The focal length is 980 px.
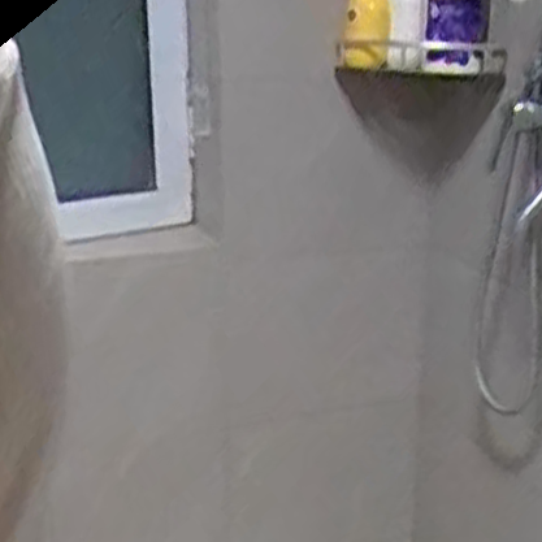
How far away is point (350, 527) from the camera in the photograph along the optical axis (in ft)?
6.82

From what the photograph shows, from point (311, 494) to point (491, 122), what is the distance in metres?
0.92

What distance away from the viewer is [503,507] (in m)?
1.67

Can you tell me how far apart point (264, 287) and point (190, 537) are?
0.59 meters

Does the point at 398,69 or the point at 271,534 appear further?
the point at 271,534

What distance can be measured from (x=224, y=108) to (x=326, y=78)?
201 millimetres

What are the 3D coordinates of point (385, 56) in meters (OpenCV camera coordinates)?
(0.202, -0.376, 1.748)

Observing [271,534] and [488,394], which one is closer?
[488,394]

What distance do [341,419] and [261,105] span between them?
658mm

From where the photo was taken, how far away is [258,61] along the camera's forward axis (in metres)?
1.84

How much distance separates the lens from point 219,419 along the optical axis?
205.9cm

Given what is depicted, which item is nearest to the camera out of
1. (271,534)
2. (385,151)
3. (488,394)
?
(488,394)

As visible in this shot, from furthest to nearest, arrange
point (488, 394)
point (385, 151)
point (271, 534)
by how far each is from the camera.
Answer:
1. point (271, 534)
2. point (385, 151)
3. point (488, 394)

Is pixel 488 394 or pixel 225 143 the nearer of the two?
pixel 488 394

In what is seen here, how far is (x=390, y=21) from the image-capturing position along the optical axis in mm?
1744

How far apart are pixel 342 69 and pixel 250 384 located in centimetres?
66.9

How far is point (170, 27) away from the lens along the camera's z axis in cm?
188.8

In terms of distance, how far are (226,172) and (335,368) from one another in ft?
1.49

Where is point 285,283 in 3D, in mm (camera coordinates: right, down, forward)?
(29, 27, 1957)

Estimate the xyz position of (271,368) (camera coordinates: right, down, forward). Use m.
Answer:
(0.000, 0.202, 2.012)

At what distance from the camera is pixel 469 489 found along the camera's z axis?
1.78 m

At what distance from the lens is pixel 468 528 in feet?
5.89

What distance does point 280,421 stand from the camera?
204.1 cm
